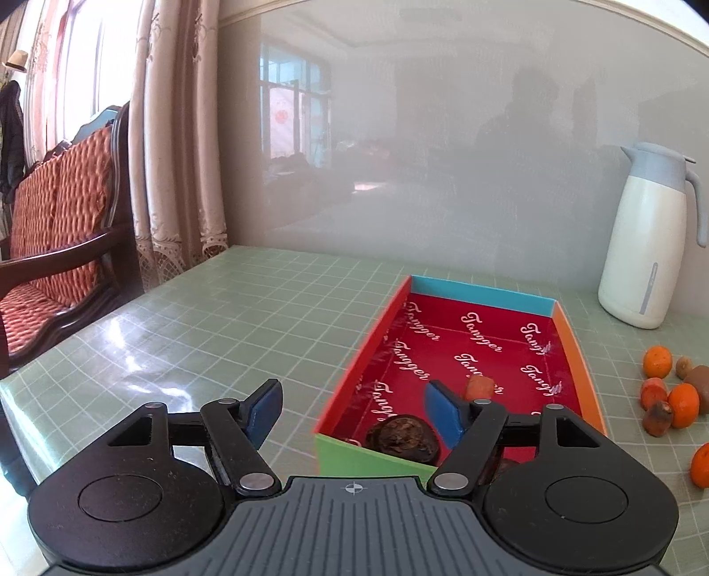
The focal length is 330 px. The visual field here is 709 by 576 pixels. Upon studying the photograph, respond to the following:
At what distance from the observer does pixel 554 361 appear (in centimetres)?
27.0

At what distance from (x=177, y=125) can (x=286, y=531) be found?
0.70m

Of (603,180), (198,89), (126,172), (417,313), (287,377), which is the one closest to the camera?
(287,377)

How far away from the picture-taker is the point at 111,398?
0.749 feet

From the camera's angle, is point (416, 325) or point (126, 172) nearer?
point (416, 325)

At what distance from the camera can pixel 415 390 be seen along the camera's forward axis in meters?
0.26

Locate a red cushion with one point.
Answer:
(56, 243)

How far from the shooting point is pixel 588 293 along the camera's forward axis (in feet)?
1.46

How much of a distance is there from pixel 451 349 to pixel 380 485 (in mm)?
271

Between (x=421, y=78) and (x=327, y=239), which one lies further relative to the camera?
(x=327, y=239)

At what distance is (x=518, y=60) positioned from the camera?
14.30 inches

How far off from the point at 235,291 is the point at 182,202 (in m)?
0.30

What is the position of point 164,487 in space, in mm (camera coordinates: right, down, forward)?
(-39, 37, 52)

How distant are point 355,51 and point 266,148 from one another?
25.5 centimetres

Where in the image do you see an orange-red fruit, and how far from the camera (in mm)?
[479, 386], 222 mm

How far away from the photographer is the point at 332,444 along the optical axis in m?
0.15

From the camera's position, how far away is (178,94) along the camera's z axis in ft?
1.60

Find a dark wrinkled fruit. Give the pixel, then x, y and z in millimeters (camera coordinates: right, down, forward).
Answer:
(403, 439), at (29, 78, 181)

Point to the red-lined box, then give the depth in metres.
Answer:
(576, 355), 0.215 metres

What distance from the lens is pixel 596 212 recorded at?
0.41 meters

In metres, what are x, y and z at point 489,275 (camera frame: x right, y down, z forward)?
(0.219, -0.049, 0.503)
